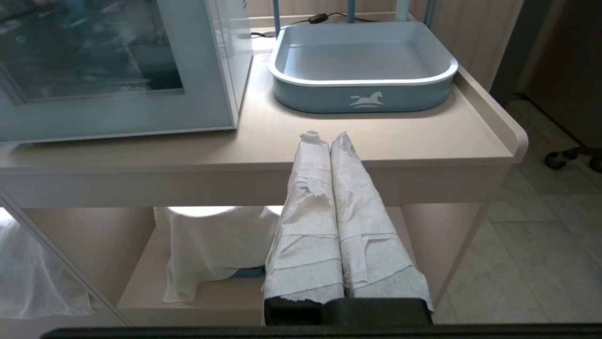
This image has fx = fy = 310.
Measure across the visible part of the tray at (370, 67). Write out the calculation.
True size ~ 33.4 cm
Opposite edges: (269, 70), (457, 65)
Apparent size = sqrt((457 - 269)**2 + (70 - 65)**2) = 188 px
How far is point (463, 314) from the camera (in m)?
1.14
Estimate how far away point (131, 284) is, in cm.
85.4
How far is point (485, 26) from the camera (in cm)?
97.1
